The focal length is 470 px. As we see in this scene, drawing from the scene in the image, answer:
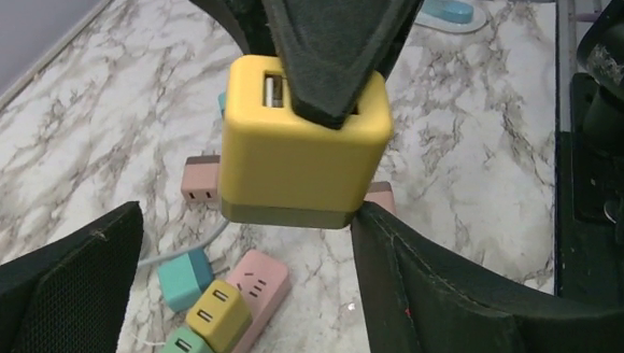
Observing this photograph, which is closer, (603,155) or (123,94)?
(603,155)

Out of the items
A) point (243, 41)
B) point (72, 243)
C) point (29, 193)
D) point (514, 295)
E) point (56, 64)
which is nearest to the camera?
point (514, 295)

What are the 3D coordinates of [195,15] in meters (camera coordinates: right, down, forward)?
(-0.190, -0.261, 0.730)

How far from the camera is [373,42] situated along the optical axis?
11.0cm

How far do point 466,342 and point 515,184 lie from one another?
42.9 centimetres

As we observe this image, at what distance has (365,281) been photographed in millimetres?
138

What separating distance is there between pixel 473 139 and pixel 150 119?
386 millimetres

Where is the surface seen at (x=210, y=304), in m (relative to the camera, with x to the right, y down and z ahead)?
(-0.074, 0.092, 0.335)

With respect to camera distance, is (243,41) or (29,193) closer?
(243,41)

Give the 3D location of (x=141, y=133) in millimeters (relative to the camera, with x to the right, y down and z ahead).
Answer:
(-214, -53, 566)

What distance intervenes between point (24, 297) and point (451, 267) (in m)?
0.078

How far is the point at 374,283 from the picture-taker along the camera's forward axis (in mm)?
126

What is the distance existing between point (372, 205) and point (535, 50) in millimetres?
540

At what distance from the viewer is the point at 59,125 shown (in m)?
0.594

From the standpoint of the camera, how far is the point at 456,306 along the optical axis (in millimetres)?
76

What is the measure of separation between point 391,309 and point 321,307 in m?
0.304

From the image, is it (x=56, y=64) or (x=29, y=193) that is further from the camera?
(x=56, y=64)

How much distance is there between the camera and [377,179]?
1.597ft

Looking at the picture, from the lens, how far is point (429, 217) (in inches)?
17.76

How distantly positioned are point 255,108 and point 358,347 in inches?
12.53

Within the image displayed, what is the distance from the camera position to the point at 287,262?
0.435m

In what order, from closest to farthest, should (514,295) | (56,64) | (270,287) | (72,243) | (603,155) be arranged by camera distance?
(514,295), (72,243), (270,287), (603,155), (56,64)

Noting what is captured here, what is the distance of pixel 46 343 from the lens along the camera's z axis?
0.082 meters
